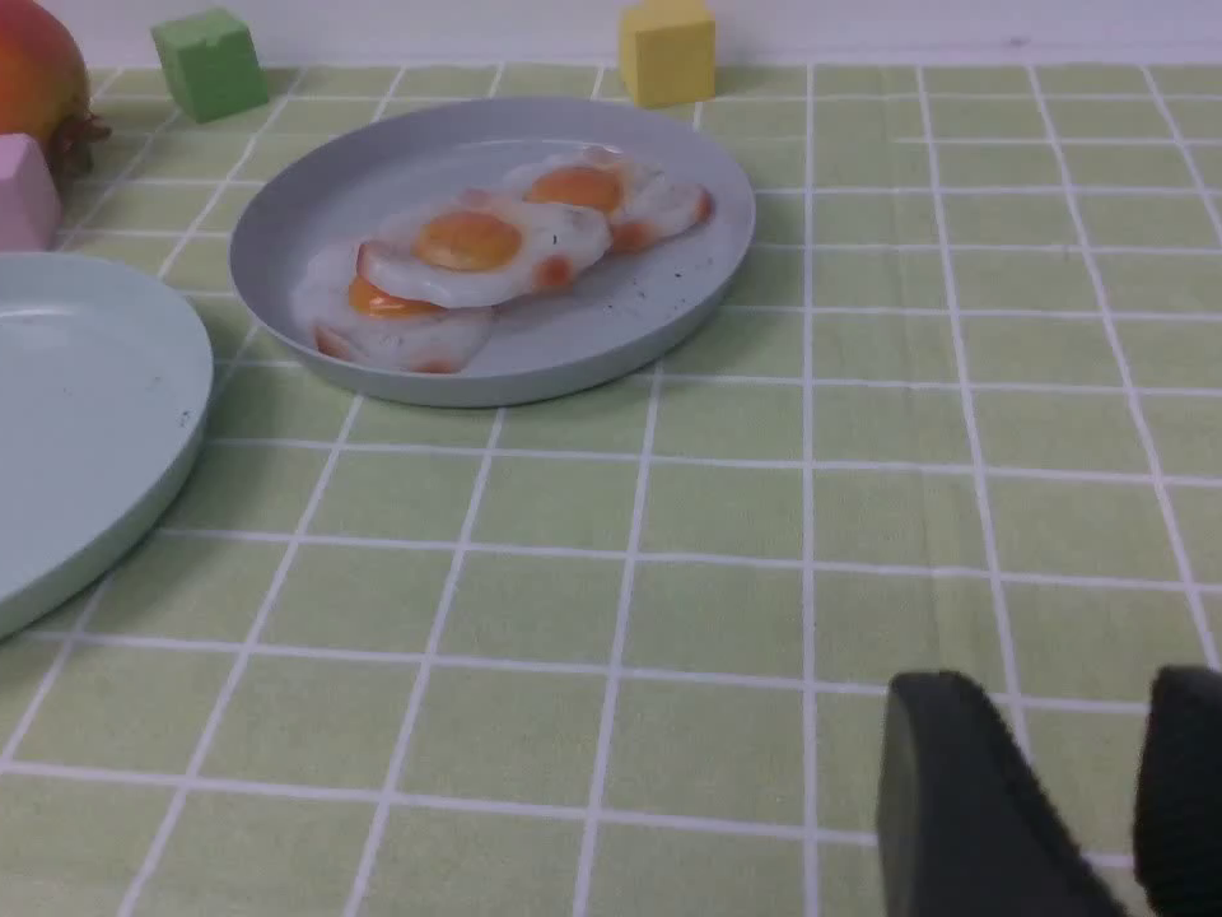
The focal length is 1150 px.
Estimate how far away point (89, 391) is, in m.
0.380
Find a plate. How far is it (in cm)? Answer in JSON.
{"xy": [575, 339], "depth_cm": 38.6}
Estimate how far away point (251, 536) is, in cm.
32.9
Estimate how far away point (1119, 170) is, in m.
0.450
